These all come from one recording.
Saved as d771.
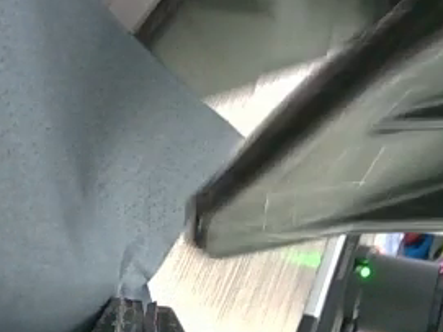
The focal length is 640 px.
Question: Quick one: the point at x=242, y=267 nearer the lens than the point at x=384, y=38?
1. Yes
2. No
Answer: 2. No

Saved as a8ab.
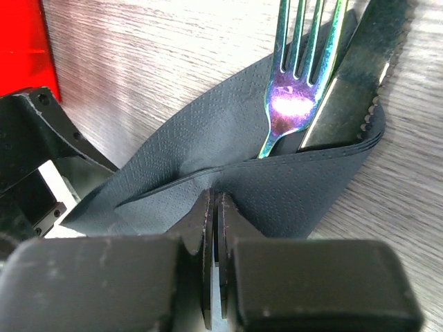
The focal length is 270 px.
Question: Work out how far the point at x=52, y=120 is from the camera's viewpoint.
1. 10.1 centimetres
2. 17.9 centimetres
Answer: 2. 17.9 centimetres

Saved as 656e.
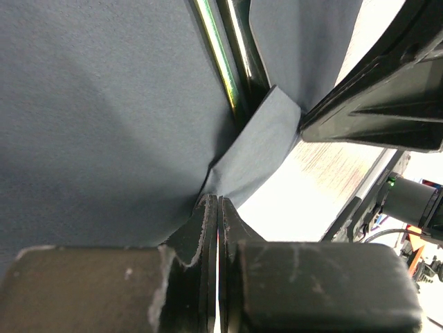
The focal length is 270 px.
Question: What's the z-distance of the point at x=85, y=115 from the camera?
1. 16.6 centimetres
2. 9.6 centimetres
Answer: 2. 9.6 centimetres

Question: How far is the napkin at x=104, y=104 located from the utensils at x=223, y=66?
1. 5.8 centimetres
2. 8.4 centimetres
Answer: 1. 5.8 centimetres

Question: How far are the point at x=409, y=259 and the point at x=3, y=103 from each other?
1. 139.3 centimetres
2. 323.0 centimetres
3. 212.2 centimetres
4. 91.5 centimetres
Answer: 2. 323.0 centimetres

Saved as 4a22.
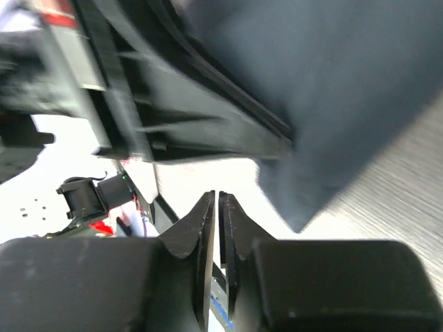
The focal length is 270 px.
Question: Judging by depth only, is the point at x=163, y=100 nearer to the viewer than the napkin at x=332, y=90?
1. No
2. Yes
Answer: 1. No

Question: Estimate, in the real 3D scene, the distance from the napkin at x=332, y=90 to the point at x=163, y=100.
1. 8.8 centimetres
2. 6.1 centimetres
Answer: 1. 8.8 centimetres

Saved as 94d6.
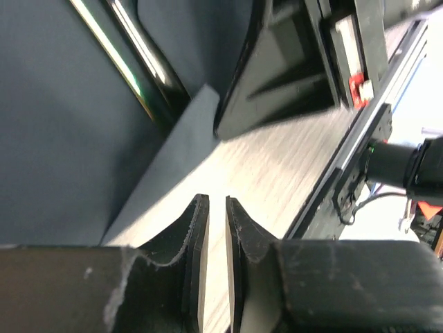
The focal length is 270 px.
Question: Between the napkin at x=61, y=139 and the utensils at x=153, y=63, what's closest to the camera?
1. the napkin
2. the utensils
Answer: 1. the napkin

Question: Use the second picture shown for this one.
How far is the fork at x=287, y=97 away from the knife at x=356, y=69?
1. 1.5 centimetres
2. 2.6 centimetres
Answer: 2. 2.6 centimetres

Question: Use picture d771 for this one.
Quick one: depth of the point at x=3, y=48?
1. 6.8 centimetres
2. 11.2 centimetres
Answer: 2. 11.2 centimetres

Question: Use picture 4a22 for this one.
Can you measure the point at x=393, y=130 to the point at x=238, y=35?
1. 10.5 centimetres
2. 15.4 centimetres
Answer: 1. 10.5 centimetres

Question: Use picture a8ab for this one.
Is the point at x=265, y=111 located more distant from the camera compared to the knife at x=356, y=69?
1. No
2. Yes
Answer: 2. Yes

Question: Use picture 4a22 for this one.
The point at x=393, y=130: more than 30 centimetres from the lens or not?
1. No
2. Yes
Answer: 1. No

